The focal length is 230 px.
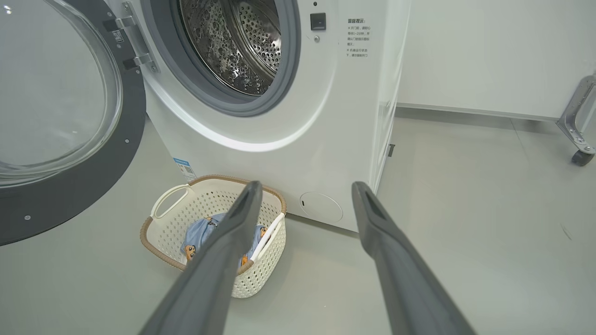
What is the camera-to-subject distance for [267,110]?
462mm

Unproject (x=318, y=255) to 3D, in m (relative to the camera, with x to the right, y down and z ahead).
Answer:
(0.053, 0.180, 0.565)

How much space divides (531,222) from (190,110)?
90.7cm

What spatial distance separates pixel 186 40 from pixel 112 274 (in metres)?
0.611

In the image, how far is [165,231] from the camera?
0.541m

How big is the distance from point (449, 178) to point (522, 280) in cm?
33.7

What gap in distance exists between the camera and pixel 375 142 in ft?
1.309

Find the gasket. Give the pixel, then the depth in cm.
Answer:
(291, 70), 38.4 cm

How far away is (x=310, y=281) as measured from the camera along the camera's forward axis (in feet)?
1.691

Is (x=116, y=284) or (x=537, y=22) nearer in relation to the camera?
(x=116, y=284)

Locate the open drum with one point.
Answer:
[238,42]

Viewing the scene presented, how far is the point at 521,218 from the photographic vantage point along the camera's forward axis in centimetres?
57.5

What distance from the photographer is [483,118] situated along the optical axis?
0.971 meters

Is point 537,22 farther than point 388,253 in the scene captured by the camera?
Yes

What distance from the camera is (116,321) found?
0.490 m

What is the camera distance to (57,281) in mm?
580

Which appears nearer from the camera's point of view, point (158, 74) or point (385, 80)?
point (385, 80)

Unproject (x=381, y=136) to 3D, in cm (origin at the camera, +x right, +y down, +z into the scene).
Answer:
(17.1, -9.4, 46.4)

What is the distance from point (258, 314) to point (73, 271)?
54.5cm
